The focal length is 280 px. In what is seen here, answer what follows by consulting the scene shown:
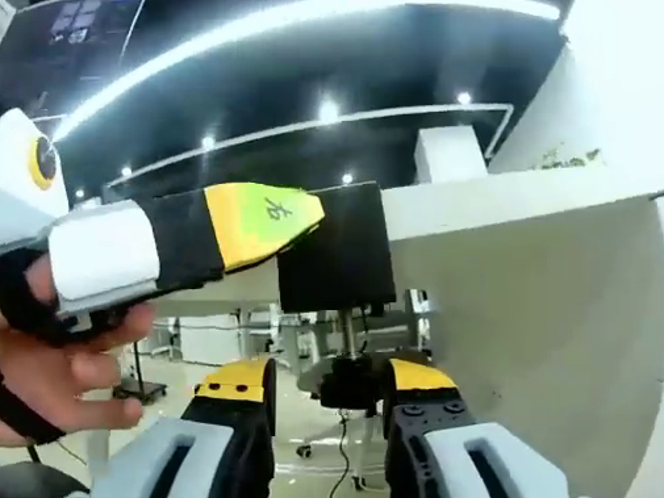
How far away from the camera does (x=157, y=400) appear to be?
1343 millimetres

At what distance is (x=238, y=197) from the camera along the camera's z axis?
0.282 feet

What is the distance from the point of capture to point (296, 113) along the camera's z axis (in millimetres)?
3019

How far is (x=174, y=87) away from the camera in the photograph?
86.68 inches

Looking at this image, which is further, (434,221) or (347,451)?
(347,451)

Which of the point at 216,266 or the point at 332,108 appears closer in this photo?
the point at 216,266

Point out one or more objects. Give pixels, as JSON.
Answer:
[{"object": "white panel", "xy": [531, 305]}]

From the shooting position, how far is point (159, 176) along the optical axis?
3.691m

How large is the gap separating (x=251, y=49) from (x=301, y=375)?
263.1 centimetres

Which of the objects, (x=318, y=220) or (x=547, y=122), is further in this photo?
(x=547, y=122)

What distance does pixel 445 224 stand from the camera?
0.120 metres

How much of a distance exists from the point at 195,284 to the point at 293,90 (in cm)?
313.6

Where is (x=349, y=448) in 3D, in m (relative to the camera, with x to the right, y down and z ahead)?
(0.070, 0.849, 0.947)

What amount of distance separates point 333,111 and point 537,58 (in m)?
2.750

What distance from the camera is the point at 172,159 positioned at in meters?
3.331

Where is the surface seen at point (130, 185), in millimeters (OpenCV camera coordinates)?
(-3445, -998, 3732)

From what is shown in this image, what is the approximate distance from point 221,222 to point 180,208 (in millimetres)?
14

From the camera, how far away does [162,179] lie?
378.0cm
